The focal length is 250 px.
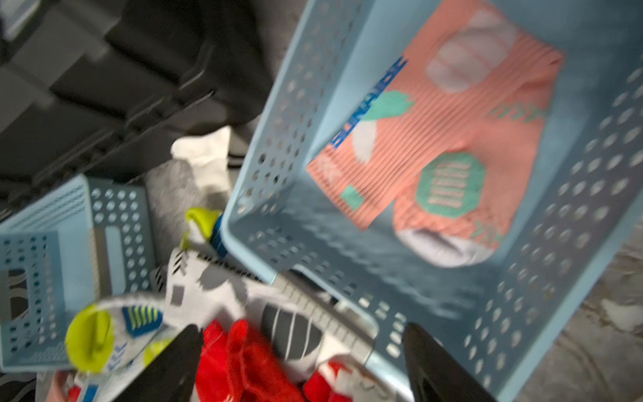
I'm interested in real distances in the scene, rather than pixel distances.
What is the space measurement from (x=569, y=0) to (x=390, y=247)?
0.722 ft

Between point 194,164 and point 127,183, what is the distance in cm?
14.9

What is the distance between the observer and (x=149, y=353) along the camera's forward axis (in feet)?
0.944

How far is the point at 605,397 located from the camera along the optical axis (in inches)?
7.56

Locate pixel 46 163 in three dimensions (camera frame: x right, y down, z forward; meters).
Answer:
(-0.305, -0.039, 0.259)

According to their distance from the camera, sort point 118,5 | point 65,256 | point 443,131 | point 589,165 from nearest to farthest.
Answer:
point 118,5 < point 589,165 < point 443,131 < point 65,256

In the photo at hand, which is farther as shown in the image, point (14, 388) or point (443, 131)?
point (14, 388)

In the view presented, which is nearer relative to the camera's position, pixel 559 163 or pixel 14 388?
pixel 559 163

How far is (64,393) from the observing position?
0.353 metres

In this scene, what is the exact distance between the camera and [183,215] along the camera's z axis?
338 mm

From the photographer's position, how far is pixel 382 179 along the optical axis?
0.754ft

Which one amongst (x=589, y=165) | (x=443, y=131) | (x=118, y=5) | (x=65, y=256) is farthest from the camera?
(x=65, y=256)

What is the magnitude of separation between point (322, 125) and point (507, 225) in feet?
0.587

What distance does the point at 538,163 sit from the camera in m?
0.205

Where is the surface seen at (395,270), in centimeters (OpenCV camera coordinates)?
(6.7, 5.9, 23.9)

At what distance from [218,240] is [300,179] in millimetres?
119

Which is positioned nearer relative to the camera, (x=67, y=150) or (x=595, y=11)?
(x=595, y=11)

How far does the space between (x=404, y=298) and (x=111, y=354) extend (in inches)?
12.15

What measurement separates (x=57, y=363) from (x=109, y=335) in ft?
0.452

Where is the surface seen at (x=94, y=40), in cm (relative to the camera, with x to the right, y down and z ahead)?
(-13.8, -9.1, 14.2)

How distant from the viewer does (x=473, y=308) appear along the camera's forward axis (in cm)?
21.3

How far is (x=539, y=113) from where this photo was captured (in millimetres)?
195

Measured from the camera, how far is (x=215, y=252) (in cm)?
28.5
